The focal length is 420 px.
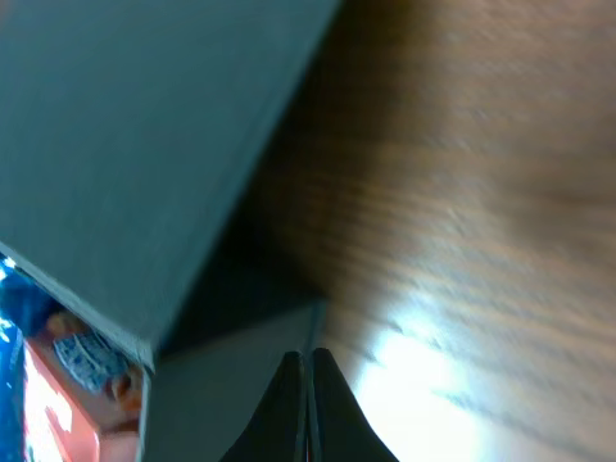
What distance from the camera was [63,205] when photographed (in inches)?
5.07

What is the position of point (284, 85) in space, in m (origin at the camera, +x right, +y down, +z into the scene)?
(-0.006, -0.038, 0.109)

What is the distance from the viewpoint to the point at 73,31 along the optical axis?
6.58 inches

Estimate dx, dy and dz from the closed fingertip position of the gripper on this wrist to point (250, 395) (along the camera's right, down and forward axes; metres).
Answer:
(-0.017, 0.019, 0.040)

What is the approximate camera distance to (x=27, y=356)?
14.4 centimetres

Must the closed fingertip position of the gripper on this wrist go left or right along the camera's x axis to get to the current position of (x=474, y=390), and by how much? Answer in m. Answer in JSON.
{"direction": "right", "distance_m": 0.056}

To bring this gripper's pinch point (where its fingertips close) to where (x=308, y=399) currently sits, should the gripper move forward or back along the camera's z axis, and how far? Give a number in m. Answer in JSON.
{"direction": "back", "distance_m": 0.020}

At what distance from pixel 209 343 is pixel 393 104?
97mm

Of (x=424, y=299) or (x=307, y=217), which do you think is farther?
(x=307, y=217)

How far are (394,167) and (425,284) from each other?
1.62 inches

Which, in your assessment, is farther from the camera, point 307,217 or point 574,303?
point 307,217

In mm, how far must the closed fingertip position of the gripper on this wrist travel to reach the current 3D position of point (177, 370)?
33

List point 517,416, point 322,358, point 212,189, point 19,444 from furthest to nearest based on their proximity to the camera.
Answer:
point 19,444 > point 517,416 > point 212,189 > point 322,358

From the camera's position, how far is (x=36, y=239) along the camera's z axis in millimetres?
128

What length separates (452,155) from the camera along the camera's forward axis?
133mm

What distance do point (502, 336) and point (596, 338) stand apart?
2.4 cm

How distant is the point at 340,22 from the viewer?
0.493ft

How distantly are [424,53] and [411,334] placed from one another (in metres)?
0.095

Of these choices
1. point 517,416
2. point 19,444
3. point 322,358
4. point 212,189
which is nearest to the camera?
point 322,358

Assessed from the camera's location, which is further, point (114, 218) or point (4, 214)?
point (4, 214)

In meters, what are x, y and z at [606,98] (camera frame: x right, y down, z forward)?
(0.079, -0.035, 0.110)

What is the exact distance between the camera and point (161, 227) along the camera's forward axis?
10.9cm

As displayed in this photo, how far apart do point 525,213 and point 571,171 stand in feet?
0.054

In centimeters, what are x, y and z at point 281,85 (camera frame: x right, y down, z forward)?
(-0.7, -3.8, 10.9)

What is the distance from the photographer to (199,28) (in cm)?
13.0

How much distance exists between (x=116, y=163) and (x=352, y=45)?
90 mm

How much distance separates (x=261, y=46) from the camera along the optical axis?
0.385 ft
